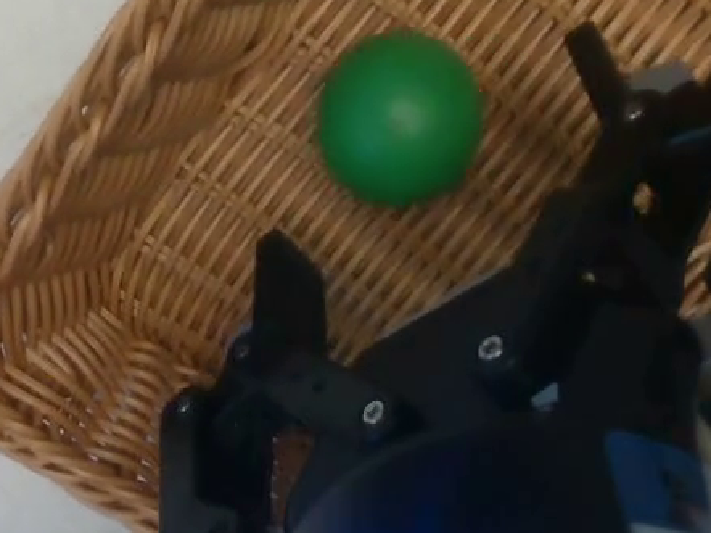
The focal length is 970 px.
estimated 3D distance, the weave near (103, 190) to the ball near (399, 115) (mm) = 85
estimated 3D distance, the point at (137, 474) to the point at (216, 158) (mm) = 97
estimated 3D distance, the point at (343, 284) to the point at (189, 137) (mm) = 67
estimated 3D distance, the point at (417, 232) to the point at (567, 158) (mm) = 49
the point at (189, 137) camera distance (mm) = 287
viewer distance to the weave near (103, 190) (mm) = 270
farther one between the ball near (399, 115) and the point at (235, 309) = point at (235, 309)
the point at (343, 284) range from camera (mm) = 309
